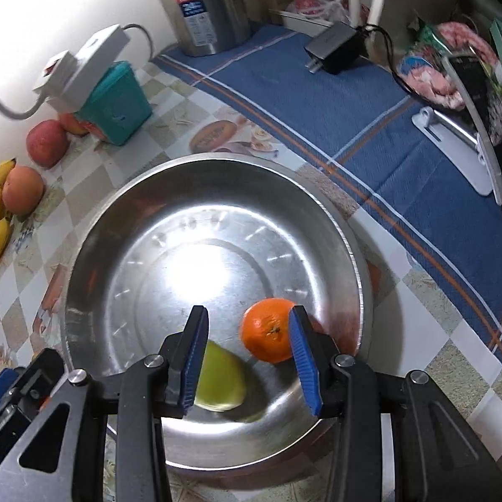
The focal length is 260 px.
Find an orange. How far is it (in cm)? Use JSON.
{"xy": [264, 336], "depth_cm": 13.9}
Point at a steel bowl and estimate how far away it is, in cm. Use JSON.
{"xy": [220, 232], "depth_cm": 20.5}
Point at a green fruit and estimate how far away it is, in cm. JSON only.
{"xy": [220, 391], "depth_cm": 13.2}
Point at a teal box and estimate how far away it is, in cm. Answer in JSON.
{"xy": [117, 106], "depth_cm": 23.7}
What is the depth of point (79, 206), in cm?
25.4
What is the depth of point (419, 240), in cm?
16.7
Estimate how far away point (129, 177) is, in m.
0.250
